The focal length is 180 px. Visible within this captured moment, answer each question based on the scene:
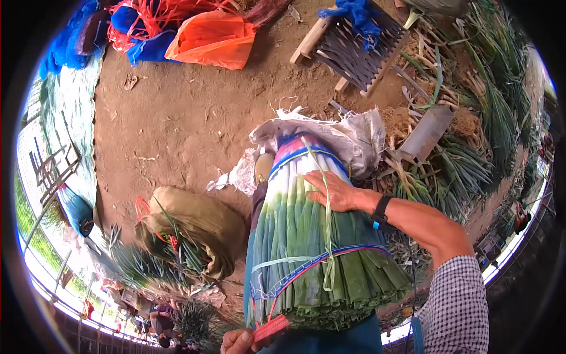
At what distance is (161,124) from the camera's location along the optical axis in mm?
668

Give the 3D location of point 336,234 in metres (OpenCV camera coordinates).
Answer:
(0.096, 0.111, 0.369)

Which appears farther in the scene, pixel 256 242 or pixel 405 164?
pixel 405 164

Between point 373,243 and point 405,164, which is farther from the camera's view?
point 405,164

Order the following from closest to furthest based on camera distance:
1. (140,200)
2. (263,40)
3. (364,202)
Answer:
(364,202)
(263,40)
(140,200)

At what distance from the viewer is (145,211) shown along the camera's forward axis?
37.54 inches

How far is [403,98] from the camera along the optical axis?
2.327 feet

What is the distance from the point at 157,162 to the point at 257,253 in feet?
2.519

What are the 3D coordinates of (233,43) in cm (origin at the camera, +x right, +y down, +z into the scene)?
(-21.0, -51.0, 49.3)

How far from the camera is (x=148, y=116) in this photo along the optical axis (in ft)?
2.049

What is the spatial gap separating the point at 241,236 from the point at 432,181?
1203mm

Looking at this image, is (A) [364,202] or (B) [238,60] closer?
(A) [364,202]

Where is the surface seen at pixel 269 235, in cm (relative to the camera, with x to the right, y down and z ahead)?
(-5.8, 13.8, 46.0)

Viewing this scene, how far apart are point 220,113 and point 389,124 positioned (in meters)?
0.735

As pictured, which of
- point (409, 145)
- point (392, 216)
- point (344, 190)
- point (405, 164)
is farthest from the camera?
point (405, 164)

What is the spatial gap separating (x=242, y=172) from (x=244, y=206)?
0.713ft

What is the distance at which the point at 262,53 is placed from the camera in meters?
0.575

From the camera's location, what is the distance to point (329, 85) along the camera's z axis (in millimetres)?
666

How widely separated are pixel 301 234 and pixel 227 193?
0.675 metres

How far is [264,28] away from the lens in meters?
0.512

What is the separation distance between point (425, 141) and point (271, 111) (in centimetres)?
72.4

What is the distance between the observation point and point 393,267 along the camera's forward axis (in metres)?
0.311

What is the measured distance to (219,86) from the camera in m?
0.634
